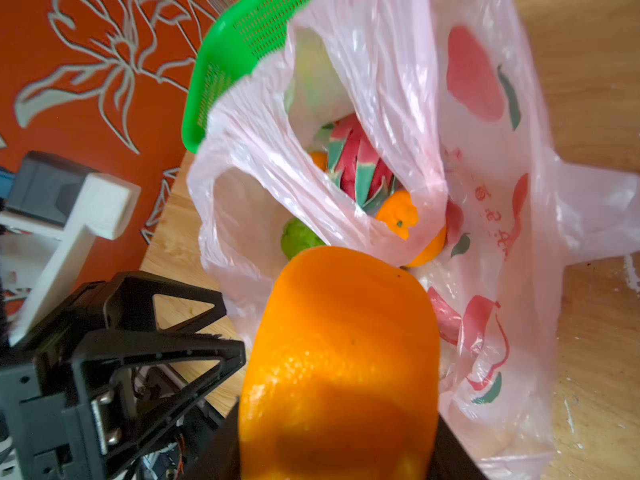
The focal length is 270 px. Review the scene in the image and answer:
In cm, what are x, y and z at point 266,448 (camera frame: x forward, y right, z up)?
(6.3, -1.2, -4.4)

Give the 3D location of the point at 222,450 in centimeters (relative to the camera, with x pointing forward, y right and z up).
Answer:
(7.1, -2.4, -5.0)

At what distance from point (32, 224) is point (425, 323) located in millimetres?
186

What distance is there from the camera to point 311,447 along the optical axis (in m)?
0.063

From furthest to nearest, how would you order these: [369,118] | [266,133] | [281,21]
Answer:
[281,21] > [266,133] > [369,118]

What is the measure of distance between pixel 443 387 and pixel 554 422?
82 mm

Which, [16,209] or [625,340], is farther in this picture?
[625,340]

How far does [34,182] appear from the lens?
13.9 centimetres

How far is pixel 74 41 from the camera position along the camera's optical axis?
48.9 cm

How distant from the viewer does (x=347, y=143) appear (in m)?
0.281

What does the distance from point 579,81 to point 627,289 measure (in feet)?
0.623

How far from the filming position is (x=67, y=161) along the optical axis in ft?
0.478

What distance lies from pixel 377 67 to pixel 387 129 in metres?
0.026

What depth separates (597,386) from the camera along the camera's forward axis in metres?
0.198

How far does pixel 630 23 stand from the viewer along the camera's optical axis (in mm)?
238

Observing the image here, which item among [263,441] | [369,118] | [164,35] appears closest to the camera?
[263,441]

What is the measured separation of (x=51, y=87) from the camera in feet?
1.572

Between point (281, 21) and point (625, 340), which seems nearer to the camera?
point (625, 340)

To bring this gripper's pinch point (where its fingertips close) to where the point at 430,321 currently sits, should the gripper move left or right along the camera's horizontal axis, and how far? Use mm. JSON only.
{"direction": "right", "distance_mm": 28}

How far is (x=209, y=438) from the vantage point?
0.240 feet

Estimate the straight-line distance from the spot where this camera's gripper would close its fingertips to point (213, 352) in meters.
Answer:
0.099

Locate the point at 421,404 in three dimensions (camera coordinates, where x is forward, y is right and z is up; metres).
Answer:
(0.066, 0.025, -0.038)

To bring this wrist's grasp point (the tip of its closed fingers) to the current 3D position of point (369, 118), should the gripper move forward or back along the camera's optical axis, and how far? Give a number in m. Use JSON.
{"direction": "forward", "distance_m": 0.037}

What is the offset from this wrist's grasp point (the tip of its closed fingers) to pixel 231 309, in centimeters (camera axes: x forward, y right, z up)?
(13.4, -7.7, -0.6)

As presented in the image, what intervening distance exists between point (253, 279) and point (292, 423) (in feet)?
0.531

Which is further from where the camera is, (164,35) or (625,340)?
(164,35)

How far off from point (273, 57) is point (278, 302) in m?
0.146
